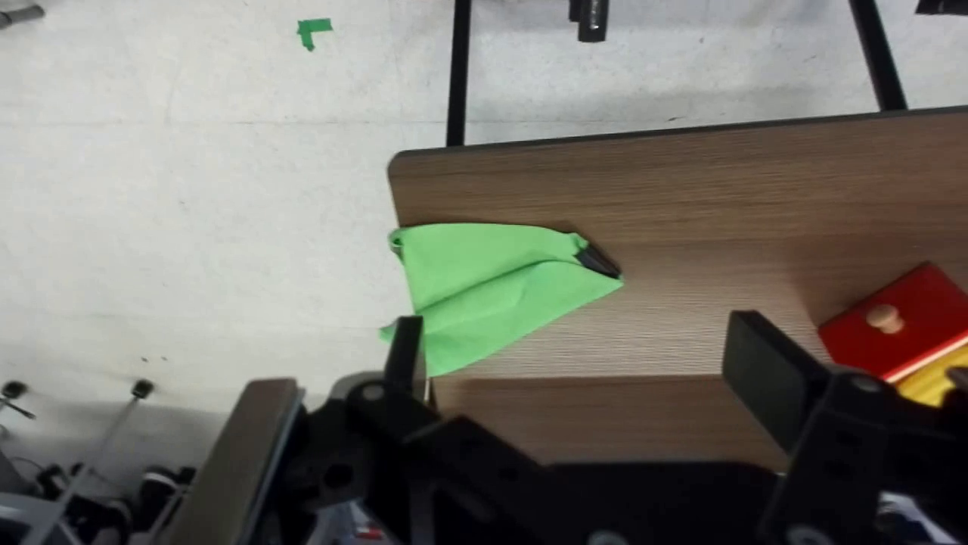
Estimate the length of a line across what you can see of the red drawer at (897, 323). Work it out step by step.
Physical size ≈ 7.5 cm
Edge pixels: (878, 290), (921, 363)
Size in the image = √((921 − 878)² + (363 − 290)²) = 85 px
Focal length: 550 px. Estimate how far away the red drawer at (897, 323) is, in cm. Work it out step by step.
Depth = focal length × physical size ÷ size in the image = 550 × 7.5 ÷ 85 = 48.5 cm
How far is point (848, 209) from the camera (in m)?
0.496
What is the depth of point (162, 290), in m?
1.907
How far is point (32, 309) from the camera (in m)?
2.063
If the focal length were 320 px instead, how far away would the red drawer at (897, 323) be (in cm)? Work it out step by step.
Depth = focal length × physical size ÷ size in the image = 320 × 7.5 ÷ 85 = 28.2 cm
